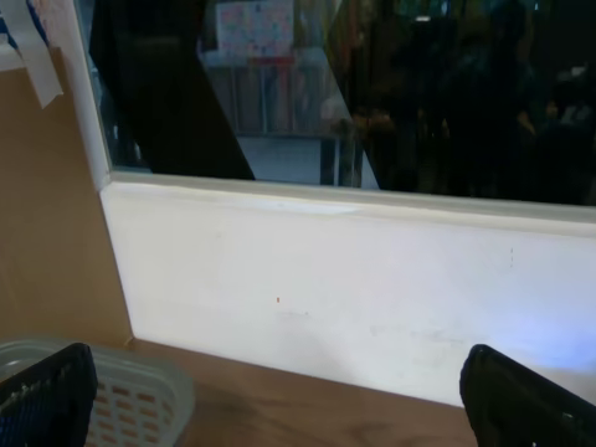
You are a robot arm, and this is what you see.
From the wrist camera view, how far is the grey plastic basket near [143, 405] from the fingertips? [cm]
44.2 centimeters

